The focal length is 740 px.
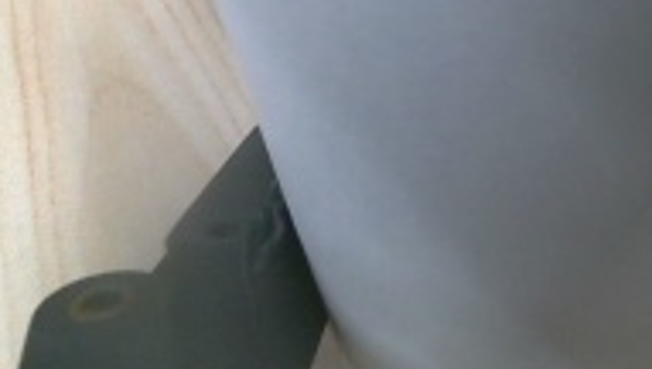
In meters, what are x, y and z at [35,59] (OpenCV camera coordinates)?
(-0.053, -0.024, 0.152)

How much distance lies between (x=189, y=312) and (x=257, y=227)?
0.033 feet

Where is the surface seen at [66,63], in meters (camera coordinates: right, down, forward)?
(-0.047, -0.023, 0.150)

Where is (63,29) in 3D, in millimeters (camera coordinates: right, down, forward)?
(-50, -30, 154)

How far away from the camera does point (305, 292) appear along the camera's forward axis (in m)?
0.085

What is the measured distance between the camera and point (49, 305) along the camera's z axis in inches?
2.72

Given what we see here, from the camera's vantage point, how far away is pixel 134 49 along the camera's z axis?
149 mm

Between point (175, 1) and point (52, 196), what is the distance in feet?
0.142

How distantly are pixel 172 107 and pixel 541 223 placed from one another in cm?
9.7

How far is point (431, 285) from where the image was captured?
6.6 centimetres

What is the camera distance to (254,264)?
76mm

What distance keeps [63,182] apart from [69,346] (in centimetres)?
7.8

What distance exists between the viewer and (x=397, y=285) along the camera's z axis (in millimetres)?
68

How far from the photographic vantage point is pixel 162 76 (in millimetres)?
144

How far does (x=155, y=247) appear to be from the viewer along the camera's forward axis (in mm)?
129

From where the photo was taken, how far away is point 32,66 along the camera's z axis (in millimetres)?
151
